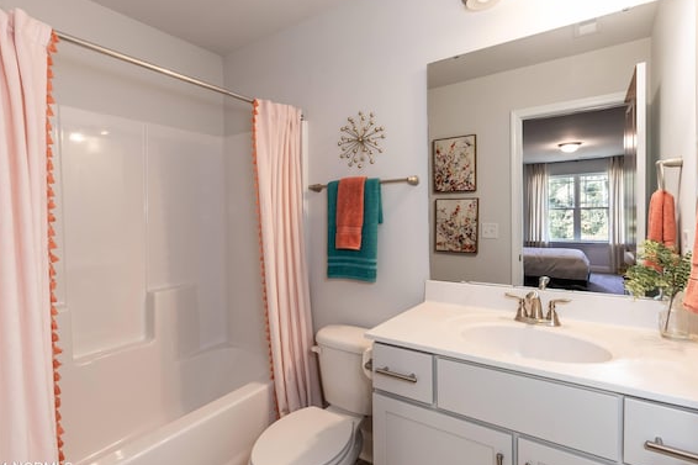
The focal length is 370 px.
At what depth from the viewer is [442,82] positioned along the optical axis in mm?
1649

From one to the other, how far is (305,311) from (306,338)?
148mm

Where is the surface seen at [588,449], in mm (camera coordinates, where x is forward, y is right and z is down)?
(919, 605, 547)

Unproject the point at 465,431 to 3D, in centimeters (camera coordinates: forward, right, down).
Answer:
(111, 35, 60)

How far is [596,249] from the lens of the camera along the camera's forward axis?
1.35 m

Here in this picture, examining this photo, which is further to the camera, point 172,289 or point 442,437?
point 172,289

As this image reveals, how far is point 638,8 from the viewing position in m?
1.23

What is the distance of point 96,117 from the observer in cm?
198

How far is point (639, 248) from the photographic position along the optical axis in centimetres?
126

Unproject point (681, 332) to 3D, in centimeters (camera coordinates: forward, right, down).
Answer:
(114, 105, 31)

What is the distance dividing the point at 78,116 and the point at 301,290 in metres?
1.45

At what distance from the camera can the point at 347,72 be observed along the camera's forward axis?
1956mm

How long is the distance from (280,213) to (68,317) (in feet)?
3.81

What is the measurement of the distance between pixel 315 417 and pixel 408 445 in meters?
0.51

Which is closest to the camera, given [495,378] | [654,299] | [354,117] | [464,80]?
[495,378]

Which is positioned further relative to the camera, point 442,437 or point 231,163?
point 231,163

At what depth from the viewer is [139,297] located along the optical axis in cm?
217

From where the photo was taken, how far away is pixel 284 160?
6.45 ft

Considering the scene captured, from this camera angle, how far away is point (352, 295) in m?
1.99

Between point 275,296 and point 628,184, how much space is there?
1.57m

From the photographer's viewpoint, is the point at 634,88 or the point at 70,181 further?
the point at 70,181

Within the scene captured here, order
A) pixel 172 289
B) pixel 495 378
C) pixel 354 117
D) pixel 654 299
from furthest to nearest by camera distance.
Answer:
pixel 172 289 → pixel 354 117 → pixel 654 299 → pixel 495 378

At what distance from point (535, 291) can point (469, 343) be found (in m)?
0.45
